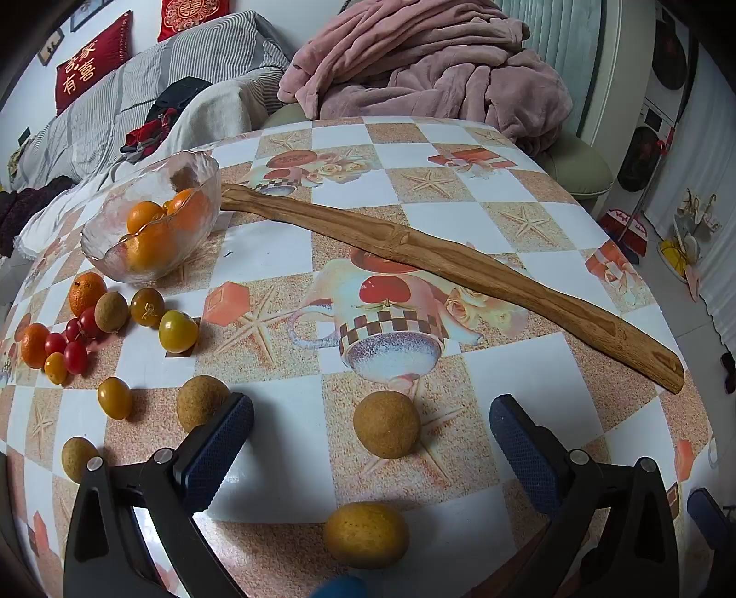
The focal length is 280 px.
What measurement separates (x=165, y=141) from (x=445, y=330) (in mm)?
845

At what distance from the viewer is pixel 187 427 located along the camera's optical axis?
0.091 metres

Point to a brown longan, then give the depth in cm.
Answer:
(387, 423), 9.1 cm

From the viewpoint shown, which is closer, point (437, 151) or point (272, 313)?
point (272, 313)

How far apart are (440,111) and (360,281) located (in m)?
0.445

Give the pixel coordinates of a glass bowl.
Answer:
(193, 160)

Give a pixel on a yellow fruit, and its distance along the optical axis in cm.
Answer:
(366, 534), 6.8 cm

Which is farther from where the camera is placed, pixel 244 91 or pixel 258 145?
pixel 244 91

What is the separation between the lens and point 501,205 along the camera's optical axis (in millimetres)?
205

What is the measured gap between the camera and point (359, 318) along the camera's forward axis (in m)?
0.140

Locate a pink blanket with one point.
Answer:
[423, 68]

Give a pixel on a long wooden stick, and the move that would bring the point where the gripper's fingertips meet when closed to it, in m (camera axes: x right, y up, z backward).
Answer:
(451, 257), offset (0.046, 0.067, -0.024)

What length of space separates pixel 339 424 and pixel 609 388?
14.5 centimetres

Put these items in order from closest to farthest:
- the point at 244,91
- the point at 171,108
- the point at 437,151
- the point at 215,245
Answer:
1. the point at 215,245
2. the point at 437,151
3. the point at 244,91
4. the point at 171,108

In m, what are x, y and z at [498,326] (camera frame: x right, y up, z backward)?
(0.066, -0.006, -0.137)

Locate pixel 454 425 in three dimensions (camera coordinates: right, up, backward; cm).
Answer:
(3.5, -4.6, -10.8)

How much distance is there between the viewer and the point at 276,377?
12.1 cm

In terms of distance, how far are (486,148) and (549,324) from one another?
9.85 inches

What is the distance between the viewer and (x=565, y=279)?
0.518 ft

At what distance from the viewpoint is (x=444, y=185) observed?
0.723 ft

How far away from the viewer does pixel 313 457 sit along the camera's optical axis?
0.329 ft

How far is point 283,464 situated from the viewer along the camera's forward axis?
0.098 meters
